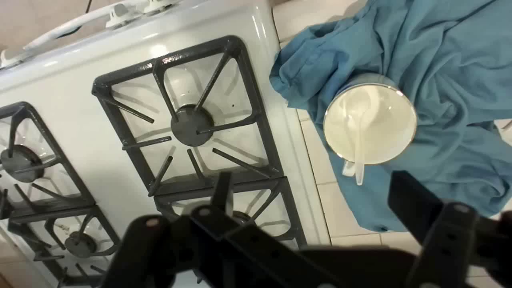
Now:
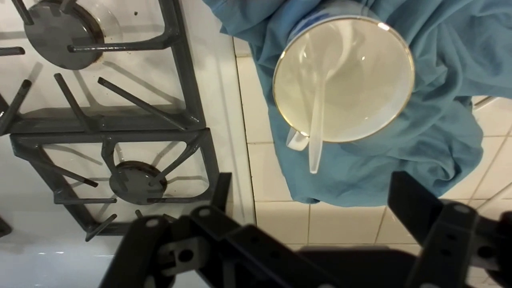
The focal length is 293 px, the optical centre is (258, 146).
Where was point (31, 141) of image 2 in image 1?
[166, 200]
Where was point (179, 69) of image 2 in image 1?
[262, 136]
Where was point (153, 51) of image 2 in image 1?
[244, 127]
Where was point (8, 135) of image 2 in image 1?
[153, 196]
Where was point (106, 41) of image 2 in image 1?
[215, 125]
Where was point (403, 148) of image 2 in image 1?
[450, 173]
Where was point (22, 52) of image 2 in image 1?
[170, 138]
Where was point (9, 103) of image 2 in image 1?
[155, 175]
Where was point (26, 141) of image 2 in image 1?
[163, 200]
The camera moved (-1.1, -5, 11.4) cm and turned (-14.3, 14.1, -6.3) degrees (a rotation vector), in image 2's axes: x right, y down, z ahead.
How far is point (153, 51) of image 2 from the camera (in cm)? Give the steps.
Match in image 1: (244, 127)
Lens distortion: small
Without the rotation = (244, 127) rotated by (14.3, -14.1, 6.3) degrees = (173, 42)
Parallax in x = 173 - 153 = 20 px
Pixels from centre = 173 - 258 = -85 px
Depth = (focal length · move right - pixels from centre · move ahead) / parallax = (293 · (-1.1) - (-85) · 11.4) / 20 = (-322.3 - (-969)) / 20 = 646.7 / 20 = 32.3 cm
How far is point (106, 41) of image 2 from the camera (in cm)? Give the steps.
Match in image 1: (215, 125)
Lens distortion: small
Without the rotation = (215, 125) rotated by (14.3, -14.1, 6.3) degrees = (139, 34)
Parallax in x = 139 - 106 = 33 px
Pixels from centre = 139 - 258 = -119 px
Depth = (focal length · move right - pixels from centre · move ahead) / parallax = (293 · (-1.1) - (-119) · 11.4) / 33 = (-322.3 - (-1356.6)) / 33 = 1034.3 / 33 = 31.3 cm
